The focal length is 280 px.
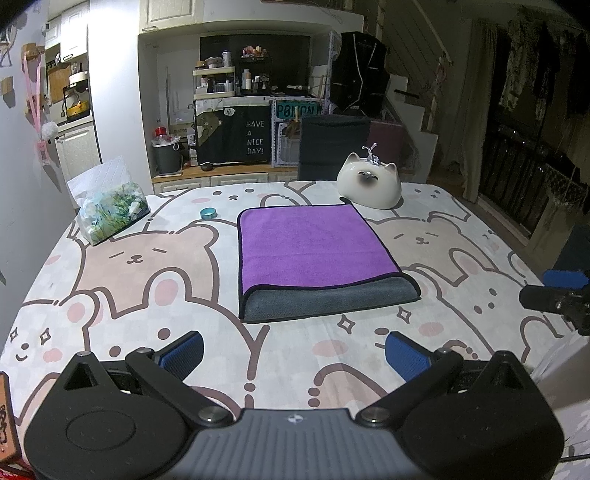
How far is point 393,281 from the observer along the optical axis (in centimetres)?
44.1

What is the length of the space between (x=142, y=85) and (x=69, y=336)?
2.060 meters

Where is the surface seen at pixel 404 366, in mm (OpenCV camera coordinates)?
(53, 46, 118)

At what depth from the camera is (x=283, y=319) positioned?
1.308ft

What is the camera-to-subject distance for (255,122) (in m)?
1.951

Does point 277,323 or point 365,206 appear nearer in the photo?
point 277,323

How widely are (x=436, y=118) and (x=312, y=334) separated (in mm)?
2792

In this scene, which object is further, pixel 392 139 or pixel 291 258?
pixel 392 139

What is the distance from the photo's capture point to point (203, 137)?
1.955m

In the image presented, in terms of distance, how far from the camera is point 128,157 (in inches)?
70.43

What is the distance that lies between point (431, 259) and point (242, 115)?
1.936m

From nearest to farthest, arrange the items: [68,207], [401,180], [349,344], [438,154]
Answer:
1. [349,344]
2. [68,207]
3. [401,180]
4. [438,154]

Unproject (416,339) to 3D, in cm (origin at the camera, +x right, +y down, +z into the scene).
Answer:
(18.6, 10.6, 37.8)

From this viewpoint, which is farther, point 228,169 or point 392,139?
point 228,169

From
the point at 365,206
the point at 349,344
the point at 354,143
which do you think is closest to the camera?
the point at 349,344

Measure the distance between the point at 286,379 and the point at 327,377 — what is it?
2.06 inches

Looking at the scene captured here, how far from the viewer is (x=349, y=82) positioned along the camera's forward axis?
1.718 metres

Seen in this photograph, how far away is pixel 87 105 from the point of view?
1.446m

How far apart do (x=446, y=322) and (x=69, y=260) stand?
0.765 m

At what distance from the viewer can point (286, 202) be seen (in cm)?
67.0

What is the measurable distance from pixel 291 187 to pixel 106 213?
486 mm

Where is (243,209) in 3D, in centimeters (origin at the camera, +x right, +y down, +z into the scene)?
(-12.0, -14.1, 63.4)

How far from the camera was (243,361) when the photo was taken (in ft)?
1.118
